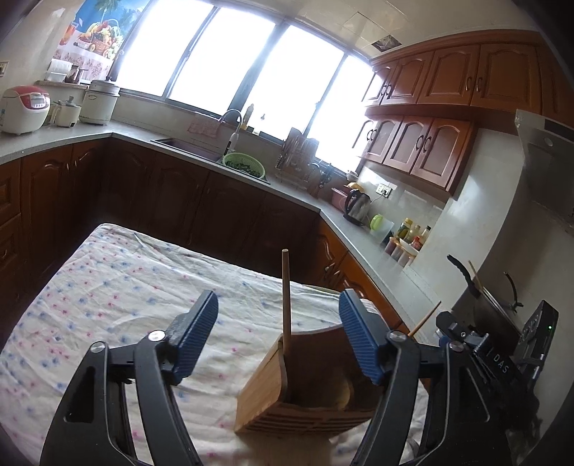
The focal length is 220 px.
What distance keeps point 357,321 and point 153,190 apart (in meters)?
1.37

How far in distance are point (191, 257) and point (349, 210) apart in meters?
1.26

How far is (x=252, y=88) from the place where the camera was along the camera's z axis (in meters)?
1.62

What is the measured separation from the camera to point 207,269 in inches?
17.57

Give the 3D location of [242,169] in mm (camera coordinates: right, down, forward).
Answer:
(-233, -457, 1471)

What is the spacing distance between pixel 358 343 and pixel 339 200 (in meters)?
1.70

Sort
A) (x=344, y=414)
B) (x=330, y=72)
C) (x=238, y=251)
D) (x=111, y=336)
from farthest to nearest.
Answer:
(x=330, y=72), (x=238, y=251), (x=111, y=336), (x=344, y=414)

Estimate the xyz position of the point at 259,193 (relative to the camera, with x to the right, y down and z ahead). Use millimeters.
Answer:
(-97, -248, 1279)

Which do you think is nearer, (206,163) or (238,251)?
(206,163)

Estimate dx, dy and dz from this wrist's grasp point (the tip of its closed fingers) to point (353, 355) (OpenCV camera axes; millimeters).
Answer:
(84, 95, 72)

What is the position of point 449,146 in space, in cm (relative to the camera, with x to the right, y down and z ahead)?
(89.6, -46.2, 81.5)

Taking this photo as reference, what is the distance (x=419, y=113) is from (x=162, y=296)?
5.103 ft

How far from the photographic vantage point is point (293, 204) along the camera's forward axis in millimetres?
1336

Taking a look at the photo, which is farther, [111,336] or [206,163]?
[206,163]

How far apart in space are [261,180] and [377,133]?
3.236ft

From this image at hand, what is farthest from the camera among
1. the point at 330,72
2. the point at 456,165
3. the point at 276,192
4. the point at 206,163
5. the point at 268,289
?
the point at 330,72

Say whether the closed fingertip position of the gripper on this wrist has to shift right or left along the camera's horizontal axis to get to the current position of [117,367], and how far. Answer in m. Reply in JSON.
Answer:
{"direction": "left", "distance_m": 0.062}

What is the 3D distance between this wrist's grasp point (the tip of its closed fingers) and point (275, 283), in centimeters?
39.3

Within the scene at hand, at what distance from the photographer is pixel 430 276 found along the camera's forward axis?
82.1 centimetres

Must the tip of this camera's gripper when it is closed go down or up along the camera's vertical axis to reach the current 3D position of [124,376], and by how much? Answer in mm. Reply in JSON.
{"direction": "down", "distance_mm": 22}

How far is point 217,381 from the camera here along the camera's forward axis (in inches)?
9.57

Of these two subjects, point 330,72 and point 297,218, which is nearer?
point 297,218

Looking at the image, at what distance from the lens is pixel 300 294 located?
0.52 metres

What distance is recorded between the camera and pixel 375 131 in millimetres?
1483

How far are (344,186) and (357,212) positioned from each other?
0.42 meters

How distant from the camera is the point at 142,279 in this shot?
1.104 ft

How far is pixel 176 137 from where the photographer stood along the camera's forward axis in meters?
1.53
